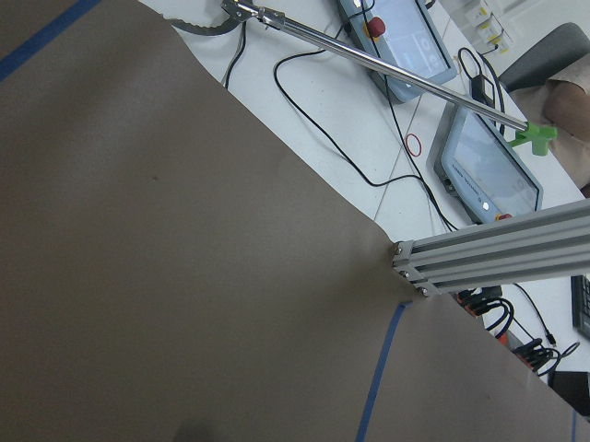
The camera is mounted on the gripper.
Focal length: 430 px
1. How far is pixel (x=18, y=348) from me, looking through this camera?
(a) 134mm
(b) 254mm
(b)
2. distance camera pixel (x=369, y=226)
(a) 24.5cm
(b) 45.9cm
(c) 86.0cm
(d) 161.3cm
(b)
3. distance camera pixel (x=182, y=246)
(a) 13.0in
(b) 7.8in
(a)
